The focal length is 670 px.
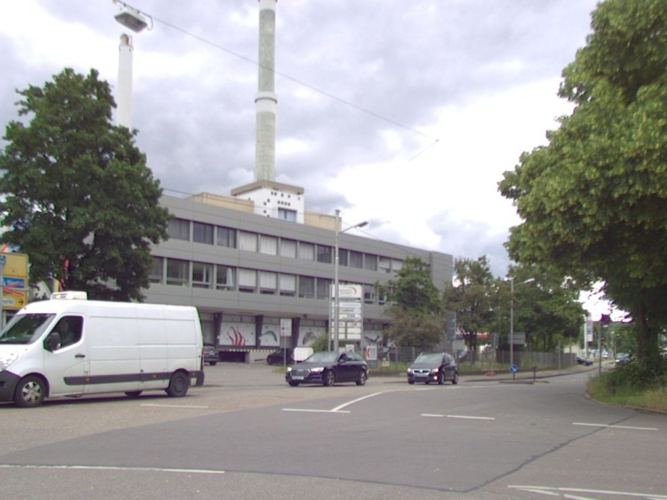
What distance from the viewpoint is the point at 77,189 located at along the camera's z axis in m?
23.8

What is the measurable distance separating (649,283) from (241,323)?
41.7 metres

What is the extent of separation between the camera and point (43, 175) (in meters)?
28.3

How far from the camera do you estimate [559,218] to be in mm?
17699

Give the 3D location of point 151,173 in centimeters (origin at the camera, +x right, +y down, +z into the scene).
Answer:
(-698, -281, 2567)

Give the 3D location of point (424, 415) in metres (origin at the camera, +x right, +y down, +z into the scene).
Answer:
(1.93, 3.45, 14.36)

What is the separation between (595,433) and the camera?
11754mm

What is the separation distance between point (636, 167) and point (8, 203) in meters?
19.5

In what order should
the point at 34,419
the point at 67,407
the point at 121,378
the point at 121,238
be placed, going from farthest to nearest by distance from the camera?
the point at 121,238
the point at 121,378
the point at 67,407
the point at 34,419

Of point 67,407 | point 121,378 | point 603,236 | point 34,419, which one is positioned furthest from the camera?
point 603,236

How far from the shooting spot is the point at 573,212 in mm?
16871

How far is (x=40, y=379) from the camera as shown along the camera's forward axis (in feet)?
45.4

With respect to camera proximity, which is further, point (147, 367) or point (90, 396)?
point (147, 367)

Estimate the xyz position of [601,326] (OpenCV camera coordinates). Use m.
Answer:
(10.17, 2.90, 26.25)

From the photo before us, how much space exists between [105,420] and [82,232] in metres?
14.1

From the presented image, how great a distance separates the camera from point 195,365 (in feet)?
58.0

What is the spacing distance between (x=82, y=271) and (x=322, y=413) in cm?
1380

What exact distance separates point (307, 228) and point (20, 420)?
52327 mm

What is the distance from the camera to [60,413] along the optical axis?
497 inches

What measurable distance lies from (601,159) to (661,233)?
4933 millimetres

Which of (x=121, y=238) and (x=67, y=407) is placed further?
(x=121, y=238)

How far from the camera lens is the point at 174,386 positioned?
55.8 ft

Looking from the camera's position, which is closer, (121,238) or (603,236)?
(603,236)
